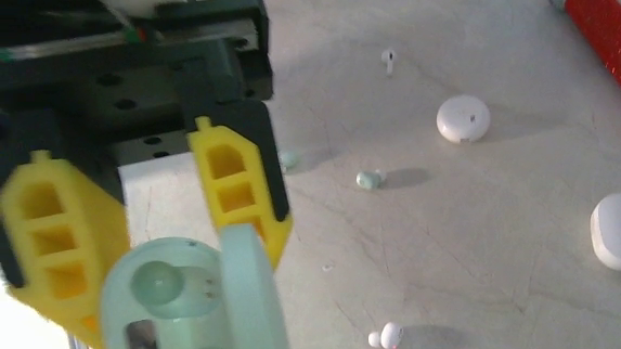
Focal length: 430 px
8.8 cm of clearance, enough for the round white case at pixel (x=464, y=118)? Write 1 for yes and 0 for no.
1
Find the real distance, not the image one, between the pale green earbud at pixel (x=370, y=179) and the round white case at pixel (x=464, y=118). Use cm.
about 10.4 cm
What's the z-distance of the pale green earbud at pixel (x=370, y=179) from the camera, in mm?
about 391 mm
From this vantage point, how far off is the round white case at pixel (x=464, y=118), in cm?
about 39.4 cm
